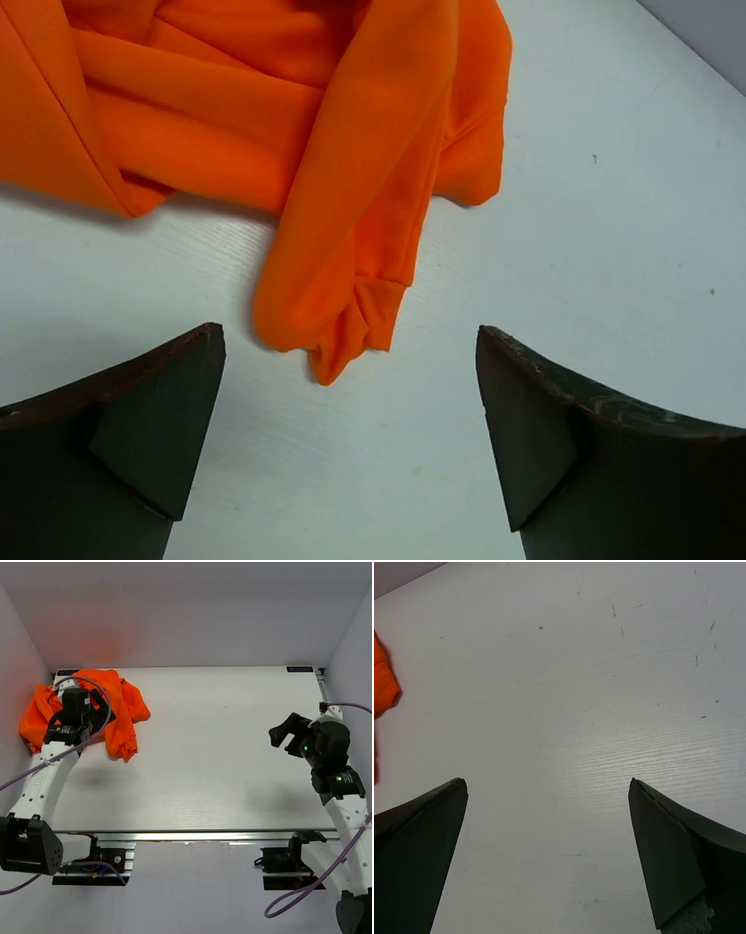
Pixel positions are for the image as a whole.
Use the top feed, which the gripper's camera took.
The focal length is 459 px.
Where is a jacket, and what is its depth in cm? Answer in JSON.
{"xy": [233, 105], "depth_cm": 28.0}
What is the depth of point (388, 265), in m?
0.33
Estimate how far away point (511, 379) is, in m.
0.11
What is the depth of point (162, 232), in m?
0.31
